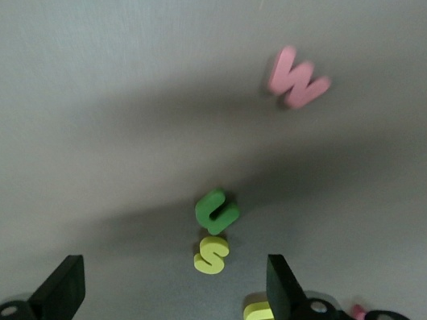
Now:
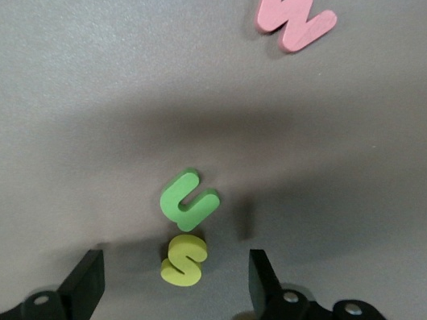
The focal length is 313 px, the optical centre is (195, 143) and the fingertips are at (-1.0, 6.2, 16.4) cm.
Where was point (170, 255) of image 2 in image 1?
[201, 251]
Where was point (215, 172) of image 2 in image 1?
[237, 192]
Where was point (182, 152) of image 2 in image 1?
[213, 177]
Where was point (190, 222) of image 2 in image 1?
[217, 228]
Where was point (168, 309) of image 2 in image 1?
[197, 290]
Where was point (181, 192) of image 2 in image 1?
[211, 207]
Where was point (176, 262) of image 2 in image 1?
[205, 256]
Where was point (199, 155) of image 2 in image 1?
[225, 179]
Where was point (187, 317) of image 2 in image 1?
[211, 296]
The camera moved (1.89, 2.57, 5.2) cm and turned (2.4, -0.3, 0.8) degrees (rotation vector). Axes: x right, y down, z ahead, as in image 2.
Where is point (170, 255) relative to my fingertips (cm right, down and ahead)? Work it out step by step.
Match in image 1: (201, 251)
Lens distortion: small
With the camera's turn undone = (201, 251) rotated by (-2.4, 0.3, -0.8) degrees = (204, 266)
Parallax in x = 204 - 170 = 34 px
Pixels from centre = 204 - 195 = 9 px
Depth = (focal length × move right - pixels from centre × move ahead) / parallax = (313 × 1.89 - 9 × 5.2) / 34 = (591.57 - 46.8) / 34 = 544.77 / 34 = 16.0 cm
Right of the camera = (x - centre x) × depth / focal length = (170 - 195) × 16.0 / 313 = -1.3 cm
Down from the camera = (y - centre y) × depth / focal length = (255 - 143) × 16.0 / 313 = 5.7 cm
From the fingertips = (right, down, depth) - fingertips = (-1.3, 5.7, 16.0) - (-1.0, 6.2, 16.4) = (-0.3, -0.5, -0.4) cm
Would the fingertips close on that exact spot? yes
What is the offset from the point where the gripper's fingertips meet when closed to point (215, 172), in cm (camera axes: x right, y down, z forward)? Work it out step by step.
Match in image 1: (237, 192)
Lens distortion: small
With the camera's turn undone = (237, 192) rotated by (-2.4, 0.3, -0.8) degrees = (240, 205)
Parallax in y = 205 - 172 = 33 px
Pixels from centre = 205 - 143 = 62 px
Depth = (focal length × move down - pixels from centre × move ahead) / parallax = (313 × 2.57 - 62 × 5.2) / 33 = (804.41 - 322.4) / 33 = 482.01 / 33 = 14.6 cm
Right of the camera = (x - centre x) × depth / focal length = (215 - 195) × 14.6 / 313 = 0.9 cm
Down from the camera = (y - centre y) × depth / focal length = (172 - 143) × 14.6 / 313 = 1.4 cm
From the fingertips = (right, down, depth) - fingertips = (0.9, 1.4, 14.6) - (-1.0, 6.2, 16.4) = (1.9, -4.8, -1.8) cm
Would the fingertips close on that exact spot? no
